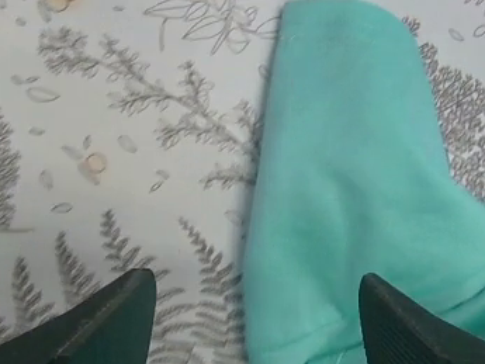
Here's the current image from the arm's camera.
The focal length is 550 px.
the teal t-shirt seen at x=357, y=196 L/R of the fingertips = right
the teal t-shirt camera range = 21.1 cm
